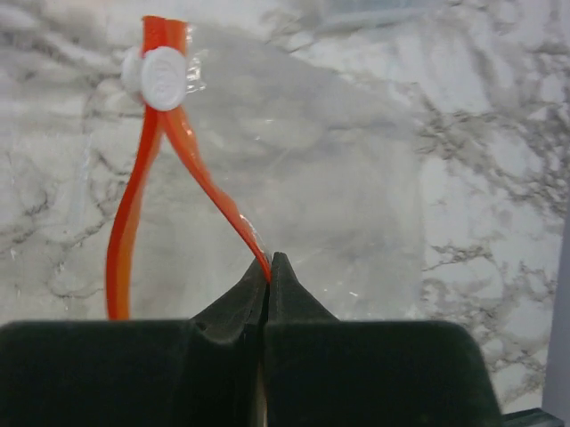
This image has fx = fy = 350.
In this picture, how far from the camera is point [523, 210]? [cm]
Point [523, 210] lies at roughly 44.5 centimetres from the camera.
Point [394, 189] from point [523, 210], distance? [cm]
The Euclidean distance from point [394, 189] to point [523, 210] measures 21.8 centimetres.
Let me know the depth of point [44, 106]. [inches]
Relative to the camera, point [44, 106] sits at a depth of 8.8 inches.
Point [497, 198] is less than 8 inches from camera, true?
No
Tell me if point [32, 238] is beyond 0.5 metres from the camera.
No
